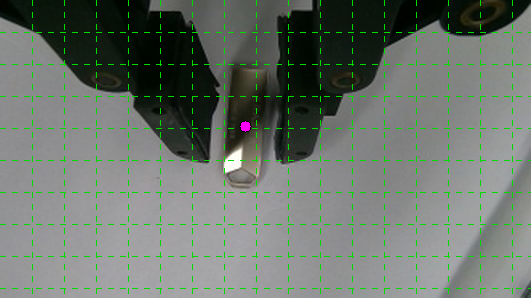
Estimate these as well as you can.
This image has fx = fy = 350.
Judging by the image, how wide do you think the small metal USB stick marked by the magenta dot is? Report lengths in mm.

approx. 12 millimeters

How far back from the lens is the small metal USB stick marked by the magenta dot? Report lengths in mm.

approx. 113 millimeters

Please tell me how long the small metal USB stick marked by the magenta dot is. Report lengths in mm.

approx. 39 millimeters

